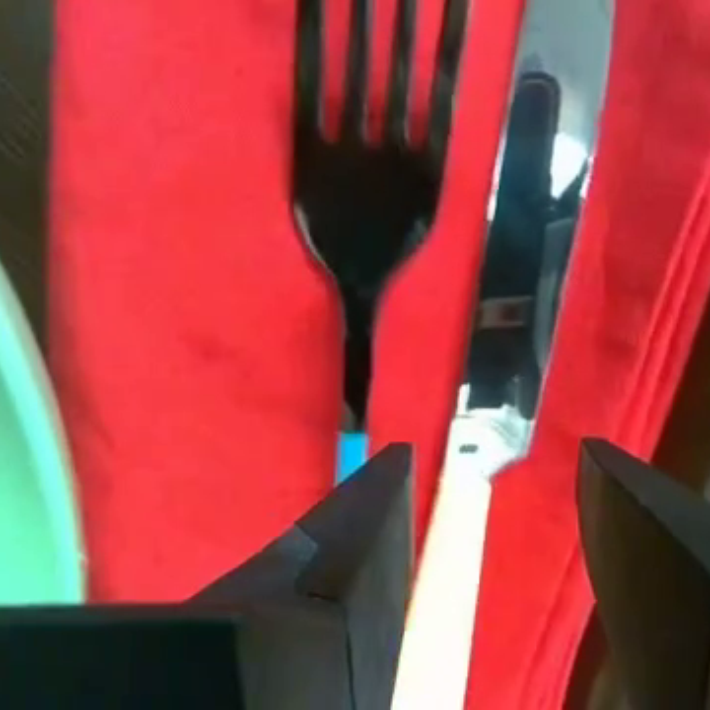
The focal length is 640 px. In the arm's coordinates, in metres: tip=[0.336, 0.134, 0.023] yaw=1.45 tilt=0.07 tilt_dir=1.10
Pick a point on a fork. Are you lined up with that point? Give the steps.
Fork: at (365, 180)
Where the gripper would land: (476, 405)
Error right in the picture ≈ -0.022 m
Error up in the picture ≈ 0.045 m
Picture right, in the arm's axes = (cos(yaw), sin(yaw)) = (cos(1.45), sin(1.45)) = (0.121, 0.993)
Picture up, in the arm's axes = (-sin(yaw), cos(yaw)) = (-0.993, 0.121)
Move = error right × picture right + error up × picture up = -0.022 × (0.121, 0.993) + 0.045 × (-0.993, 0.121) = (-0.047, -0.016) m
Goal = tip + move = (0.336, 0.134) + (-0.047, -0.016) = (0.289, 0.118) m
Distance to move = √((-0.047)² + (-0.016)²) = 0.050 m
Lined up (within 0.02 m)? 0.050 ≥ 0.02, so no
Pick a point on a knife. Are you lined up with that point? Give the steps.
Knife: at (523, 219)
Where the gripper would land: (476, 405)
Error right in the picture ≈ 0.008 m
Error up in the picture ≈ 0.037 m
Picture right, in the arm's axes = (cos(yaw), sin(yaw)) = (cos(1.45), sin(1.45)) = (0.121, 0.993)
Picture up, in the arm's axes = (-sin(yaw), cos(yaw)) = (-0.993, 0.121)
Move = error right × picture right + error up × picture up = 0.008 × (0.121, 0.993) + 0.037 × (-0.993, 0.121) = (-0.036, 0.012) m
Goal = tip + move = (0.336, 0.134) + (-0.036, 0.012) = (0.300, 0.146) m
Distance to move = √((-0.036)² + 0.012²) = 0.038 m
Lined up (within 0.02 m)? 0.038 ≥ 0.02, so no
